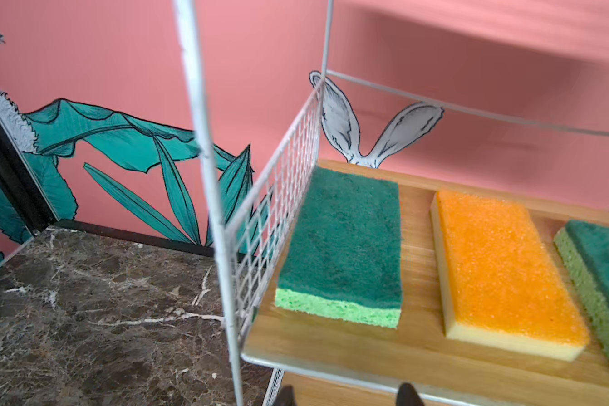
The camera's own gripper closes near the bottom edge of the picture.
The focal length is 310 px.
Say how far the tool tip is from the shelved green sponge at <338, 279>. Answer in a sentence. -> The shelved green sponge at <338, 279> lies roughly 8 centimeters from the fingertips.
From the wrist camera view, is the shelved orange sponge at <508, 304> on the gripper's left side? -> No
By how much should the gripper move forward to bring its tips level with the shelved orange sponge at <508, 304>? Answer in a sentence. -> The shelved orange sponge at <508, 304> lies ahead of the gripper tips, along the gripper axis, by 7 centimeters.
